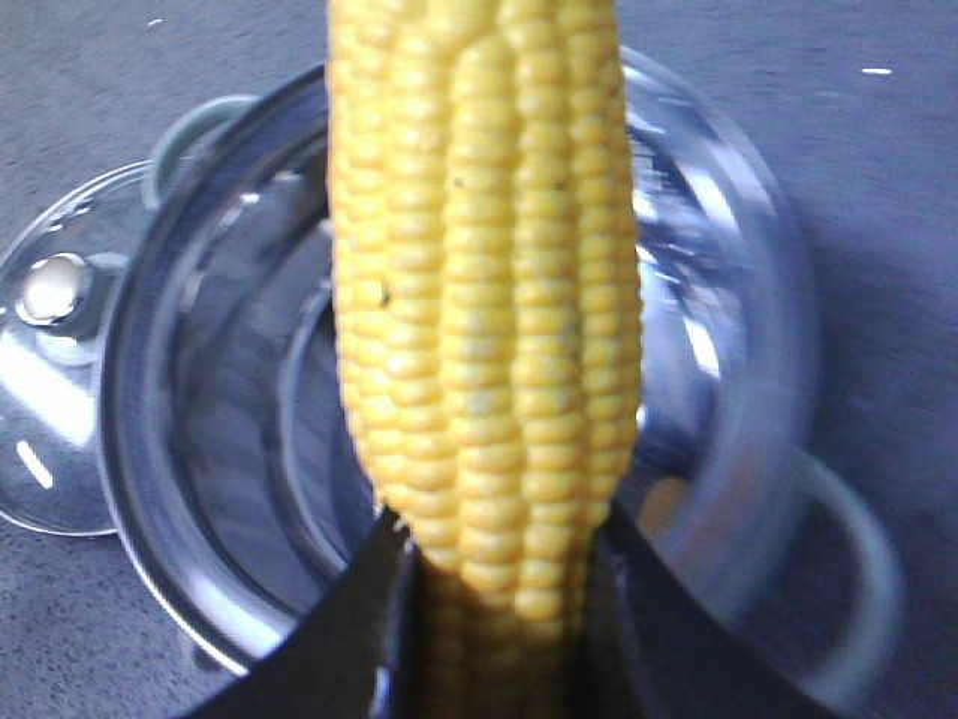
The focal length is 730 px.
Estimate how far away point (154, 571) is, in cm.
23.0
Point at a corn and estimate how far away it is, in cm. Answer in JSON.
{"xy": [482, 301], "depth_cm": 8.9}
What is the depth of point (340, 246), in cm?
10.2
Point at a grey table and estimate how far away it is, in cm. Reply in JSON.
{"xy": [90, 90], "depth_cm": 53.6}
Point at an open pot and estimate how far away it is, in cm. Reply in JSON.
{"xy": [240, 375], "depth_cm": 30.1}
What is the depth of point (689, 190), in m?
0.242
